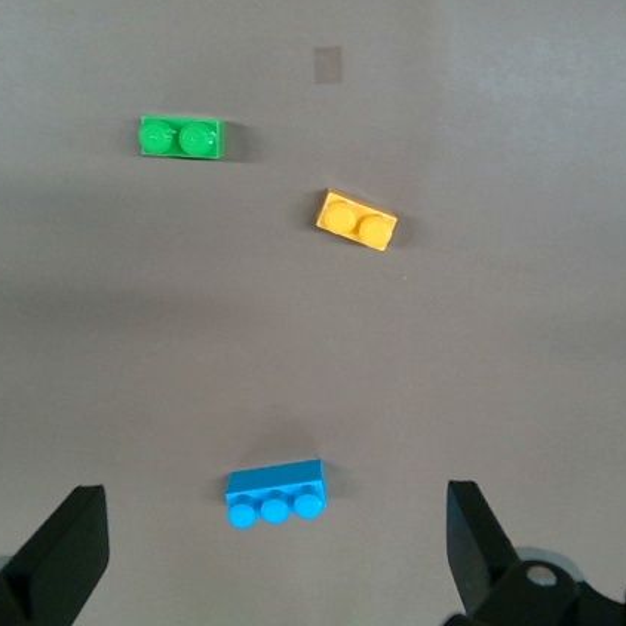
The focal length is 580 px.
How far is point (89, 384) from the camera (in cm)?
56.1
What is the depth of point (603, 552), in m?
0.620
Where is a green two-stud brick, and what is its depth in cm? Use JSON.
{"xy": [181, 137], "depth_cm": 45.3}
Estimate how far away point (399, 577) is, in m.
0.625
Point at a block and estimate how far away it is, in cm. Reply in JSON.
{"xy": [270, 493], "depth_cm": 54.9}
